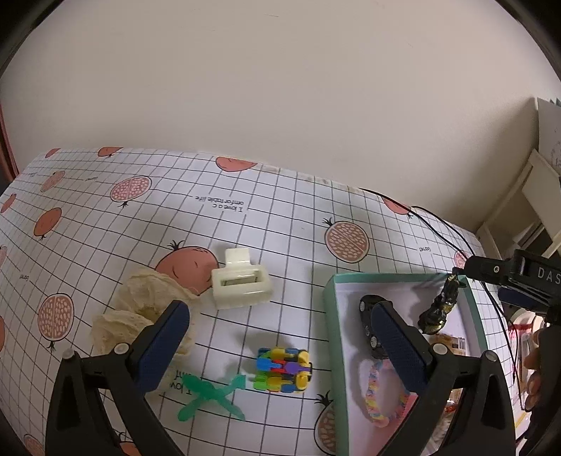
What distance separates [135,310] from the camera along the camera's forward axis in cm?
13.9

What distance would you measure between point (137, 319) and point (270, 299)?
0.124 metres

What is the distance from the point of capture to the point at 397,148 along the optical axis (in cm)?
35.7

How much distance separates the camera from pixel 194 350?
154 millimetres

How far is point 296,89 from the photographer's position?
31.6 cm

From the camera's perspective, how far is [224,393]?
132 millimetres

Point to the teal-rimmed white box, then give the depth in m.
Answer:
[329, 316], 0.186 m

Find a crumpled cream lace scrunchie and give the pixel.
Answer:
(146, 316)

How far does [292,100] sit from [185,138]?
23.0cm

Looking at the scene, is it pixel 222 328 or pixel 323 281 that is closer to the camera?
pixel 222 328

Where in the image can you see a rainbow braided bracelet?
(371,396)

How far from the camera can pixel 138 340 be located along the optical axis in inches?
2.52

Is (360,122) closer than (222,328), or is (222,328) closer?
(222,328)

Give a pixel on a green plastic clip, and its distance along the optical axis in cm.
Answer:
(209, 392), 13.0 cm

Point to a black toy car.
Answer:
[368, 309]

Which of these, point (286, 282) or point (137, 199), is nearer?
point (286, 282)

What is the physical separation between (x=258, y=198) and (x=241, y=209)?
0.101 feet

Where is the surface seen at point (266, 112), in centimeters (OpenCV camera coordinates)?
(-2.5, -20.8, 35.2)

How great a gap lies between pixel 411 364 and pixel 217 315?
0.165 meters

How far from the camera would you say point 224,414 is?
12.2cm

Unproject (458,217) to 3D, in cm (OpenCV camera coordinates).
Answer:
(46.0, -3.7, 42.3)

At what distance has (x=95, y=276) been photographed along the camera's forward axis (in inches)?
6.79
